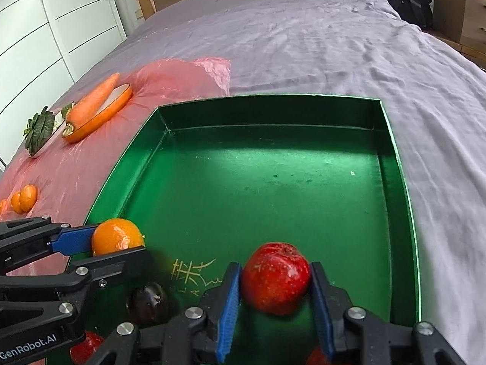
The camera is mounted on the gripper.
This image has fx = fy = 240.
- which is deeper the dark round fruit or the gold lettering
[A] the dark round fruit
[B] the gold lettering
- [B] the gold lettering
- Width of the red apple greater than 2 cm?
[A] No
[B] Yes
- [B] Yes
